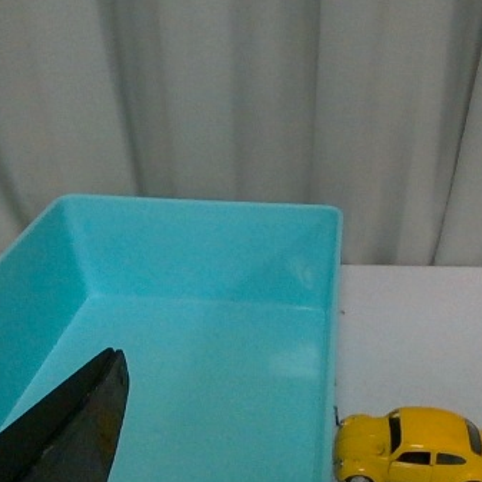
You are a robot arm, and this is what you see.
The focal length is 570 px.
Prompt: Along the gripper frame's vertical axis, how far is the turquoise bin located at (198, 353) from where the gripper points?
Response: You'd move 9.7 in down.

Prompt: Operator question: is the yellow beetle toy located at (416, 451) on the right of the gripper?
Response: Yes.

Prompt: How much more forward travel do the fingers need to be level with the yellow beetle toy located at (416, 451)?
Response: Something like 6.1 in.

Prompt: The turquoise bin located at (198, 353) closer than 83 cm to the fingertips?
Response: Yes.

